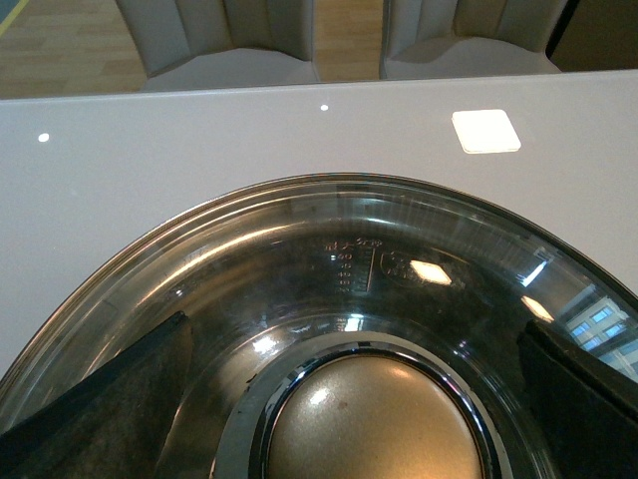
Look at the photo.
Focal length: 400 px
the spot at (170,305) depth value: 16.8 cm.
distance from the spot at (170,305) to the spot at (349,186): 9.5 cm.
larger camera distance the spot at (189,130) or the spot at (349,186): The spot at (189,130).
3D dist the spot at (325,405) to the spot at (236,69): 110.6 cm.
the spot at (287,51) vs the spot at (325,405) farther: The spot at (287,51).
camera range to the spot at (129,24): 96.3 cm.
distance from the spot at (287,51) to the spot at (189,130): 74.1 cm.
